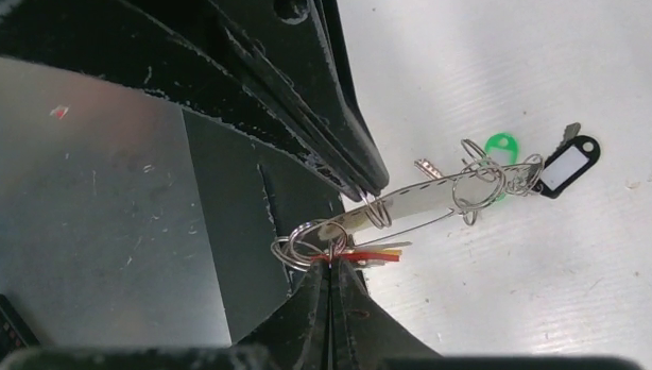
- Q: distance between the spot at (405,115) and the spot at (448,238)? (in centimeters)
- approximately 9.7 cm
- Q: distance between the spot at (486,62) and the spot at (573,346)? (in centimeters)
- approximately 20.0 cm
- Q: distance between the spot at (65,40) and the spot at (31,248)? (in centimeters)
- approximately 50.1 cm
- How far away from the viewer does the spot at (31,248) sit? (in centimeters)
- approximately 49.2 cm
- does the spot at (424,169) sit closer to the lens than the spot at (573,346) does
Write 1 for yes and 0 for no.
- 0
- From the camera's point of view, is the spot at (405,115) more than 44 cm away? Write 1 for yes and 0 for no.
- 0
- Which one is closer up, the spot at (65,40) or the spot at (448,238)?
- the spot at (65,40)
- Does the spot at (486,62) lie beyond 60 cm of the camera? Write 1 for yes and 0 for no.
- 0
